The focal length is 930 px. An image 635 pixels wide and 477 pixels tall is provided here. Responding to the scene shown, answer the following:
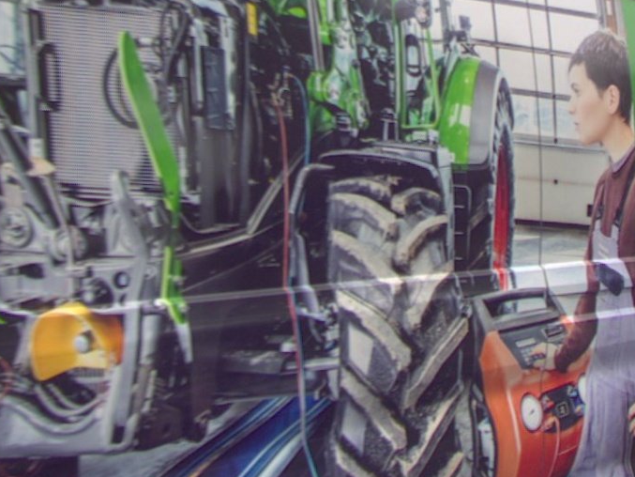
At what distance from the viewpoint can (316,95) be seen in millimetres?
1748

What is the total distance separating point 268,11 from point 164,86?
1.06 ft

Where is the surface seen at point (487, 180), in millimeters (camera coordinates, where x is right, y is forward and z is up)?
(383, 2087, 127)

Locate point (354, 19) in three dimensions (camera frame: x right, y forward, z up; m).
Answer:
(0.08, 2.00, 0.46)

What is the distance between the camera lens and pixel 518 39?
2.14m

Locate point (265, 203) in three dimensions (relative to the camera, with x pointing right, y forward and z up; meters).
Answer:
(-0.09, 1.64, 0.06)

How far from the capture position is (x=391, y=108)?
5.96 feet

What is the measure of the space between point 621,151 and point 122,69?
1478 mm

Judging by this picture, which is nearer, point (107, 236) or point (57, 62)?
point (57, 62)

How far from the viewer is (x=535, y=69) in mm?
2191

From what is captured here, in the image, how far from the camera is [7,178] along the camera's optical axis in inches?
53.1

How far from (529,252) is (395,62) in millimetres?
722

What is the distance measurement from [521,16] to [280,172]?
0.99 m

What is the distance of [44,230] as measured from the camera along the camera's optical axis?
1374mm

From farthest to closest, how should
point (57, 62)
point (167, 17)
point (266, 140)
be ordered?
1. point (266, 140)
2. point (167, 17)
3. point (57, 62)

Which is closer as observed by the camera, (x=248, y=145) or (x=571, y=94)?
(x=248, y=145)

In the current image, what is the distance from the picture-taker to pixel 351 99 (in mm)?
1828

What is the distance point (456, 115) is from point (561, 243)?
0.55 metres

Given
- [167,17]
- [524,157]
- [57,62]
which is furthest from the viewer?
[524,157]

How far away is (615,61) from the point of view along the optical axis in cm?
257

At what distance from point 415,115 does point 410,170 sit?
8.1 inches

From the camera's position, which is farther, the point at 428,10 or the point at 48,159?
the point at 428,10

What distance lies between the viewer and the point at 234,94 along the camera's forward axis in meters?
1.60
